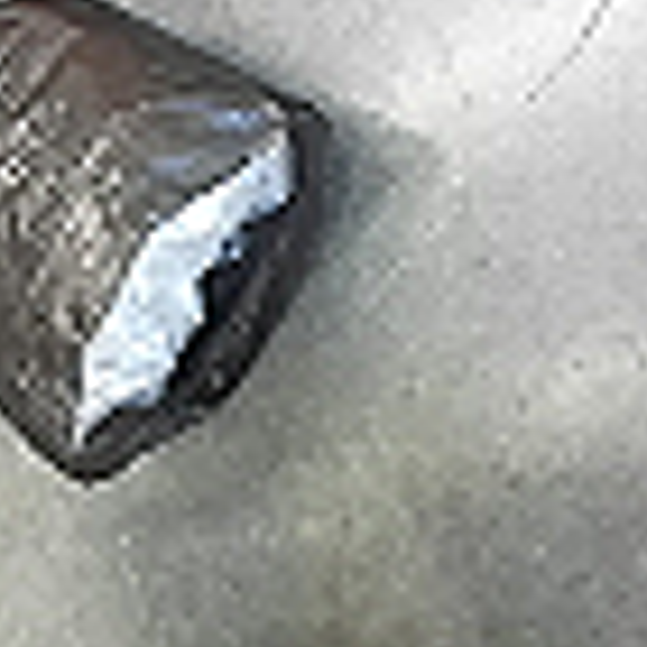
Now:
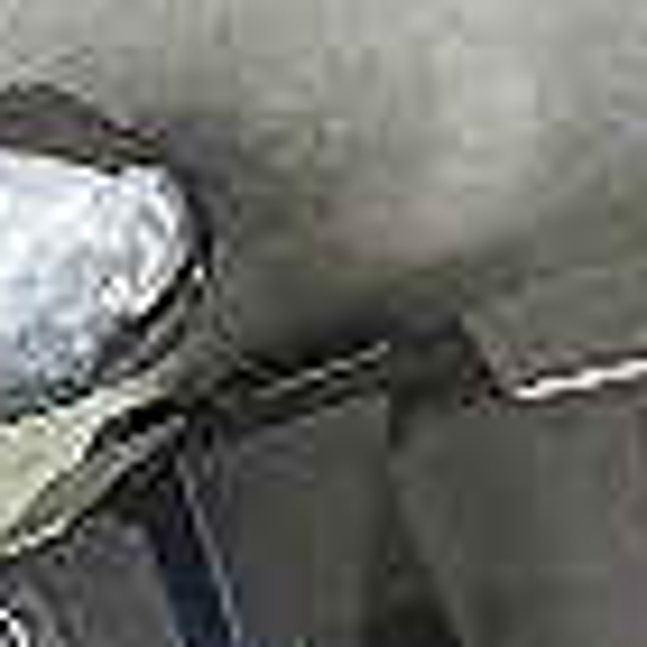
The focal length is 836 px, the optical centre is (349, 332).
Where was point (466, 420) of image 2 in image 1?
out of view
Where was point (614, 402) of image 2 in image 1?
out of view
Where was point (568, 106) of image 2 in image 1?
[601, 596]
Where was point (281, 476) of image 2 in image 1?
out of view
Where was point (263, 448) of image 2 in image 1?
out of view
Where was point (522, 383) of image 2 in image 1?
out of view
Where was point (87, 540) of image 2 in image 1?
out of view
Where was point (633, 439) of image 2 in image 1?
out of view
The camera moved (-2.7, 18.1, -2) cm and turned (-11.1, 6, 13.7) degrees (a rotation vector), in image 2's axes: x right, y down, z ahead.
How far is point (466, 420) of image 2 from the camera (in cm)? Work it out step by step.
In image 1: out of view, so can't triangulate
Depth ~ 37.4 cm
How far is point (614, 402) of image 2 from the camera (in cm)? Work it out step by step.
In image 1: out of view, so can't triangulate
Depth ~ 33.6 cm
